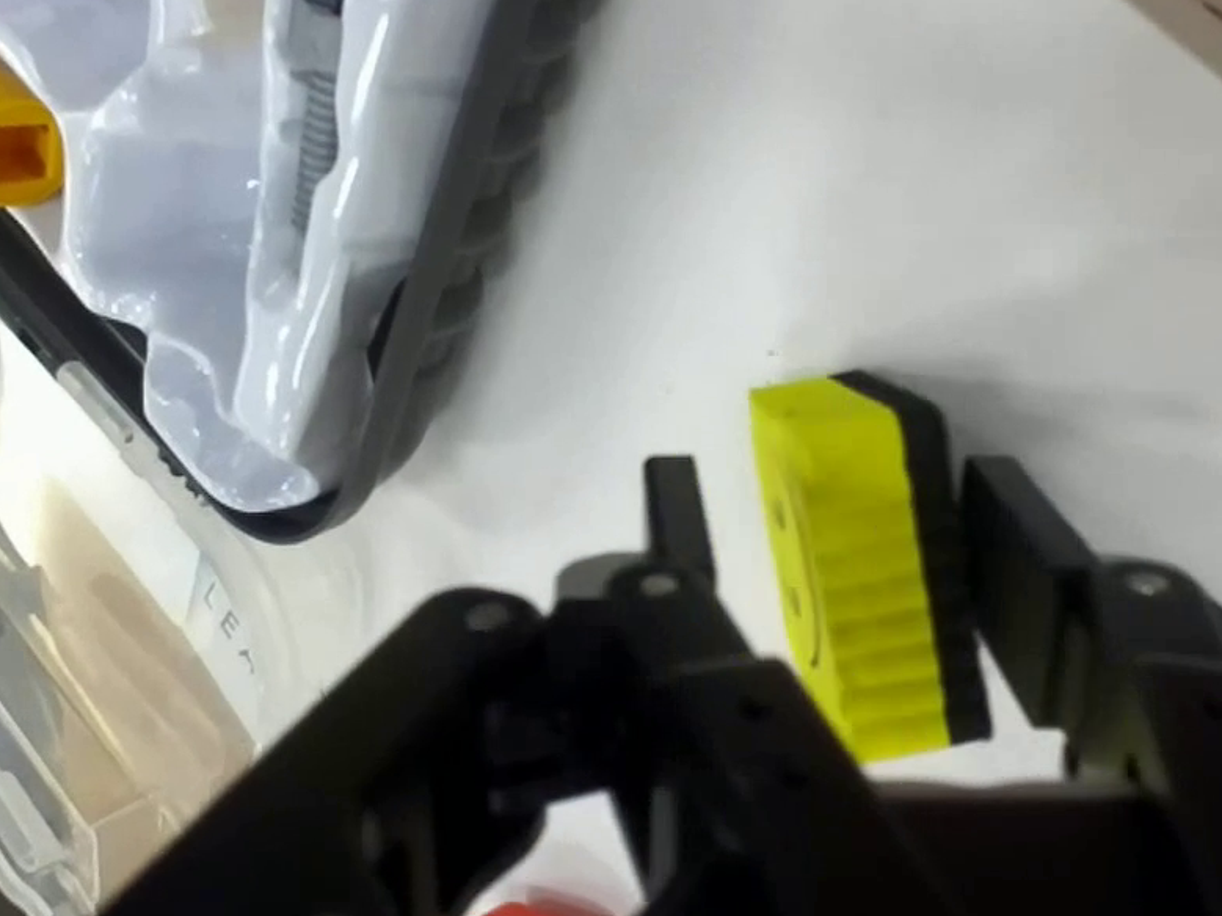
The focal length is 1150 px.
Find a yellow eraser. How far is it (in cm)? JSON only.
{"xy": [854, 560], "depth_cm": 16.4}
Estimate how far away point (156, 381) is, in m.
0.27
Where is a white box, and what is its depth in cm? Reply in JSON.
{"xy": [1083, 214], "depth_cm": 16.7}
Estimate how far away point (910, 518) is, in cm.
16.6
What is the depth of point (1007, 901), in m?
0.08
